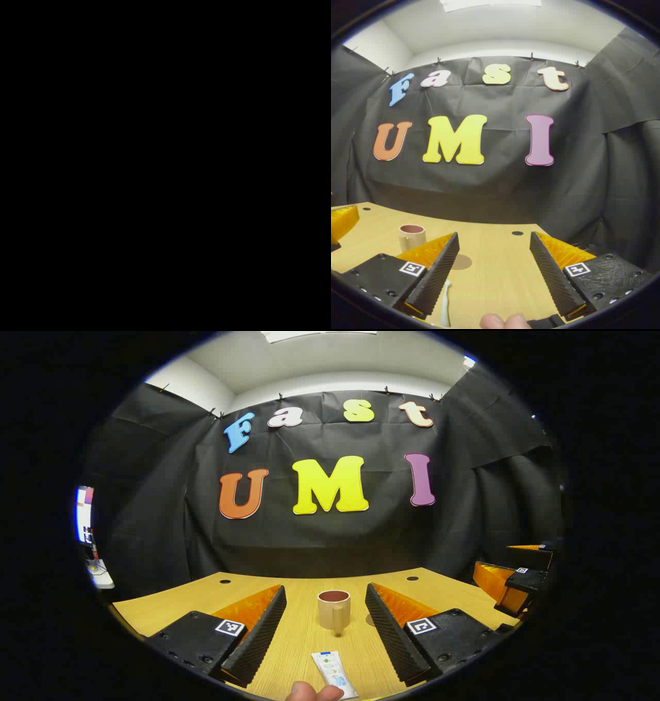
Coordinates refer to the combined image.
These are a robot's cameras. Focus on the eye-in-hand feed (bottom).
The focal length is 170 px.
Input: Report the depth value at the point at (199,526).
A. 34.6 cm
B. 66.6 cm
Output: B
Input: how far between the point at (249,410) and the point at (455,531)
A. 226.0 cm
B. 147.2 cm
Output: B
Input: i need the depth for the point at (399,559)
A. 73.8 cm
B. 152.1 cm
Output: A
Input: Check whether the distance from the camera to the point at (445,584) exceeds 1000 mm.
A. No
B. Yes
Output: A
